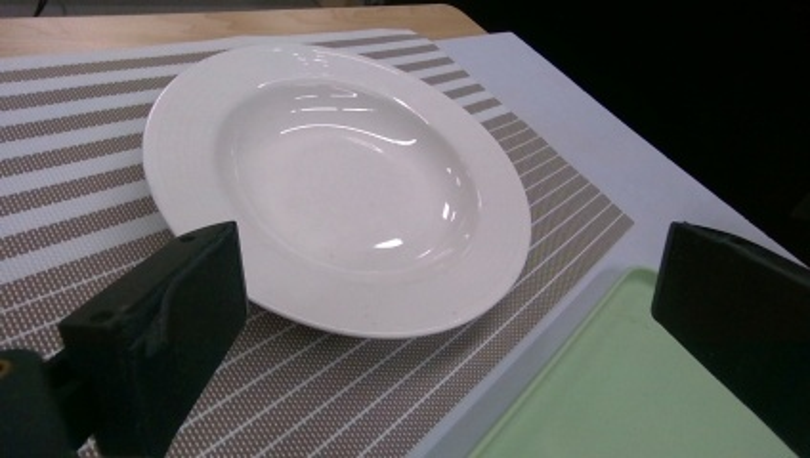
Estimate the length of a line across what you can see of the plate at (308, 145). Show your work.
Physical span ≈ 20.2 cm
Opposite edges: (147, 120), (525, 261)
Span in pixels = sqrt((525 - 147)^2 + (261 - 120)^2) = 403 px
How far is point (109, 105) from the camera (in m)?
0.238
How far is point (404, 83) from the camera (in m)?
0.301
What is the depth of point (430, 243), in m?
0.245
